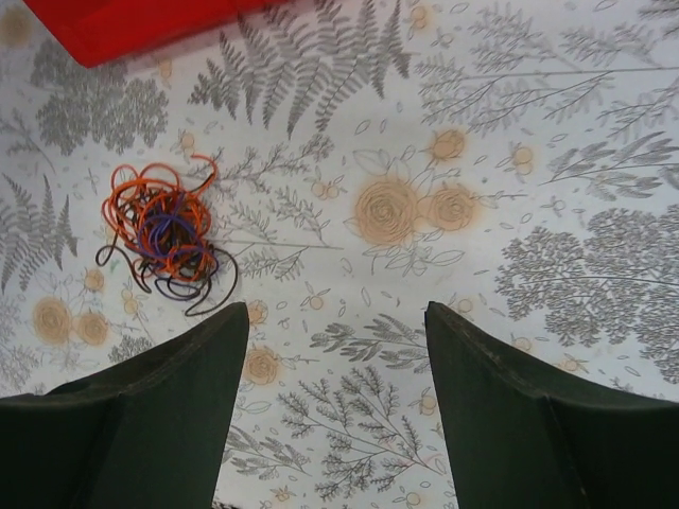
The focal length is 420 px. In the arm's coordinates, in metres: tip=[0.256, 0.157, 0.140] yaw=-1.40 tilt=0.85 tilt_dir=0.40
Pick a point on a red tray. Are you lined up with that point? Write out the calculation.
Red tray: at (98, 31)
Spot straight below the gripper: (387, 279)
Gap right in the image ≈ -0.180 m
Gap up in the image ≈ 0.160 m
Image right, in the arm's axes = (cos(yaw), sin(yaw)) = (cos(-1.40), sin(-1.40)) = (0.170, -0.985)
Image up, in the arm's axes = (-sin(yaw), cos(yaw)) = (0.985, 0.170)
Move = gap right × image right + gap up × image up = -0.180 × (0.170, -0.985) + 0.160 × (0.985, 0.170) = (0.127, 0.204) m
Target = tip + move = (0.256, 0.157) + (0.127, 0.204) = (0.383, 0.361) m
Length of the move = √(0.127² + 0.204²) = 0.240 m
Lined up (within 0.02 m)? 0.240 ≥ 0.02, so no
